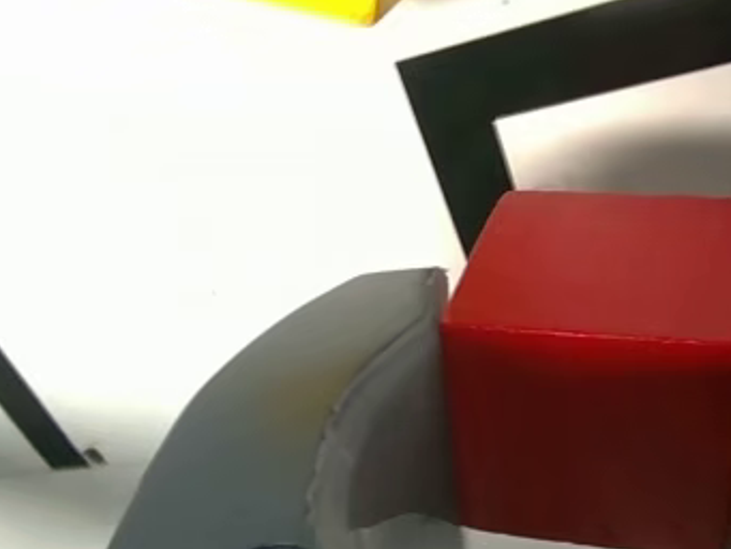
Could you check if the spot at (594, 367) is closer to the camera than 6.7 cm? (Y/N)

N.

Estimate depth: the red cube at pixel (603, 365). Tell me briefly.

Depth: 10.1 cm.

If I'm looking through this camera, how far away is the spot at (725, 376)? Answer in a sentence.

The spot at (725, 376) sits about 9.6 cm away.

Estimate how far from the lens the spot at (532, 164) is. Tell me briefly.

Approximately 19.5 cm.

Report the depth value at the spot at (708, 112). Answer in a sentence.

It's roughly 17.5 cm from the lens.

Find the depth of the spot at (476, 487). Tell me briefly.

Somewhere near 11.6 cm.

